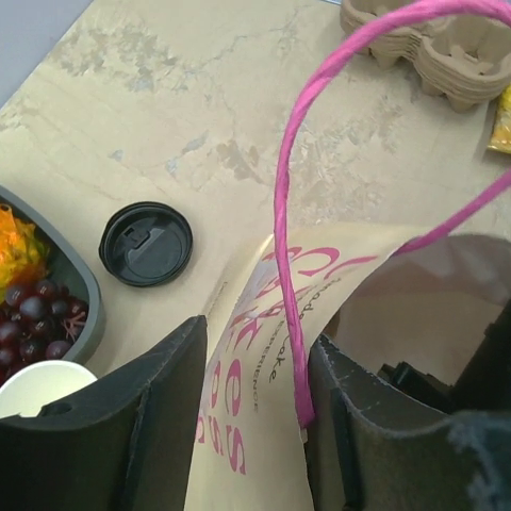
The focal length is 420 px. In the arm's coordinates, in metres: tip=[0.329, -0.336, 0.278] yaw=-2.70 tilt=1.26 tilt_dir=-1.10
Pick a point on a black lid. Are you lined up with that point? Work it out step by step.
Black lid: at (146, 244)
Going straight down, the gripper lands at: (285, 397)
Error right in the image ≈ -0.142 m
Error up in the image ≈ 0.150 m
Image right, in the arm's axes = (cos(yaw), sin(yaw)) = (cos(-2.70), sin(-2.70)) = (-0.904, -0.427)
Image up, in the arm's axes = (-sin(yaw), cos(yaw)) = (0.427, -0.904)
Move = error right × image right + error up × image up = -0.142 × (-0.904, -0.427) + 0.150 × (0.427, -0.904) = (0.192, -0.075) m
New position = tip + move = (0.329, -0.336) + (0.192, -0.075) = (0.521, -0.411) m
Distance to move = √(0.192² + (-0.075)²) = 0.206 m
Lined up (within 0.02 m)? 0.206 ≥ 0.02, so no
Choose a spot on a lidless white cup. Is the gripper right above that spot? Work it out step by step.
Lidless white cup: at (42, 383)
Going straight down, the gripper lands at: (285, 397)
Error right in the image ≈ -0.175 m
Error up in the image ≈ 0.001 m
Image right, in the arm's axes = (cos(yaw), sin(yaw)) = (cos(-2.70), sin(-2.70)) = (-0.904, -0.427)
Image up, in the arm's axes = (-sin(yaw), cos(yaw)) = (0.427, -0.904)
Move = error right × image right + error up × image up = -0.175 × (-0.904, -0.427) + 0.001 × (0.427, -0.904) = (0.159, 0.074) m
New position = tip + move = (0.329, -0.336) + (0.159, 0.074) = (0.488, -0.262) m
Distance to move = √(0.159² + 0.074²) = 0.175 m
Lined up (within 0.02 m)? 0.175 ≥ 0.02, so no
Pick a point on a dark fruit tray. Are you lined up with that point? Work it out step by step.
Dark fruit tray: at (66, 274)
Going straight down, the gripper lands at: (285, 397)
Error right in the image ≈ -0.217 m
Error up in the image ≈ 0.116 m
Image right, in the arm's axes = (cos(yaw), sin(yaw)) = (cos(-2.70), sin(-2.70)) = (-0.904, -0.427)
Image up, in the arm's axes = (-sin(yaw), cos(yaw)) = (0.427, -0.904)
Move = error right × image right + error up × image up = -0.217 × (-0.904, -0.427) + 0.116 × (0.427, -0.904) = (0.246, -0.012) m
New position = tip + move = (0.329, -0.336) + (0.246, -0.012) = (0.575, -0.348) m
Distance to move = √(0.246² + (-0.012)²) = 0.246 m
Lined up (within 0.02 m)? 0.246 ≥ 0.02, so no
